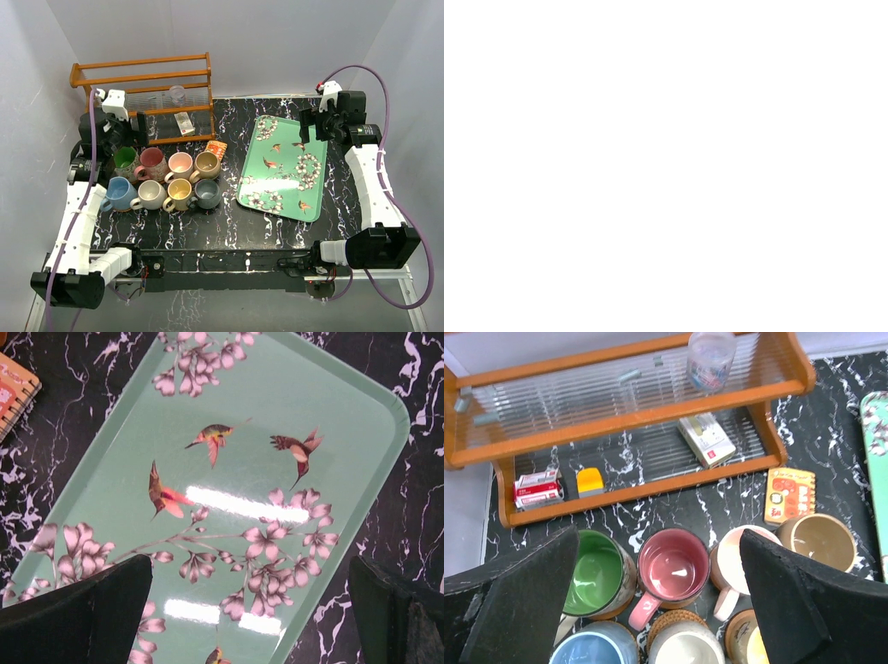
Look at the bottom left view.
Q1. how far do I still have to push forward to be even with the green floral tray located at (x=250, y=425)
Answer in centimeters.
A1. 25.8

